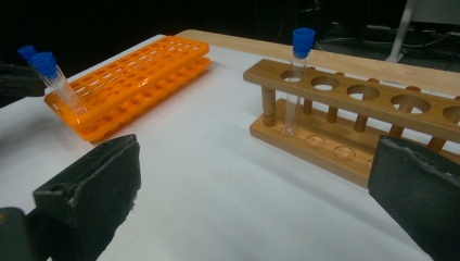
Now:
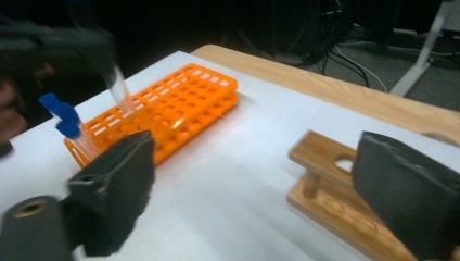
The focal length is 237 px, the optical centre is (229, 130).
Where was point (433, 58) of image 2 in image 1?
[406, 49]
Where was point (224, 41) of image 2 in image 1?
hidden
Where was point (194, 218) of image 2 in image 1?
[167, 154]
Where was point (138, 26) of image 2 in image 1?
[122, 24]
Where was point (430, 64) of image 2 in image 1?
[403, 55]
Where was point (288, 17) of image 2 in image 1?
[268, 15]
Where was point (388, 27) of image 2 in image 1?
[363, 22]
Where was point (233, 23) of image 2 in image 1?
[216, 21]
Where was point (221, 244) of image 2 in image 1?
[190, 170]
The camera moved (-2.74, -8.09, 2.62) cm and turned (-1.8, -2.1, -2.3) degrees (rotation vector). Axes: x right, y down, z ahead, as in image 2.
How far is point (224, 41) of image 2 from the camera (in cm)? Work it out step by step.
In image 1: hidden, so can't triangulate
Depth: about 157.0 cm
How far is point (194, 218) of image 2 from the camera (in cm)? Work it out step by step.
In image 1: (167, 154)
Lens distortion: small
Without the rotation = (167, 154) rotated by (1.8, 2.1, 2.3) degrees = (176, 144)
Parallax in y = 144 - 218 = -74 px
Pixels from centre = 144 - 130 = 14 px
Depth = (focal length * move down - pixels from centre * move ahead) / parallax = (237 * (-8.09) - 14 * 2.62) / (-74) = (-1917.33 - 36.68) / (-74) = -1954.01 / (-74) = 26.4 cm
